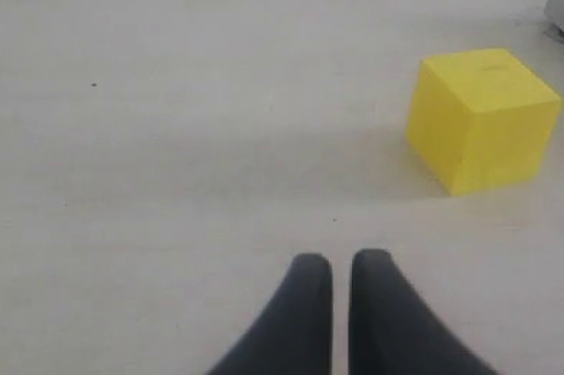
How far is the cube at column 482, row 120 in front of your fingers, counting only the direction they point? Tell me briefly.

Something like 10.0 inches.

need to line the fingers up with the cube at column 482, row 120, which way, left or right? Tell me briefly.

Looks like right.

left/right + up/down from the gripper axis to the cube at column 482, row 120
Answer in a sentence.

Move the gripper 2.9 inches right and 1.9 inches down.

